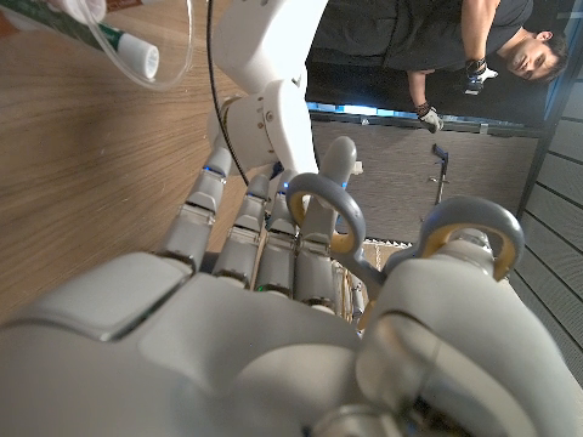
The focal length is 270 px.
> Looking at this photo, what's the depth of the spot at pixel (428,147)? Roughly is fine.
Approximately 6 feet.
> Estimate the distance between the camera and the spot at pixel (571,85). Roughly is fine.
Approximately 5 feet.
> Is the spot at pixel (459,154) farther from the camera than the green tube near (105,44), or is it the other way around?
The spot at pixel (459,154).
> I need the actual distance from the green tube near (105,44) to the spot at pixel (434,16), not the on-screen one. Roughly is fine.
Approximately 6 feet.
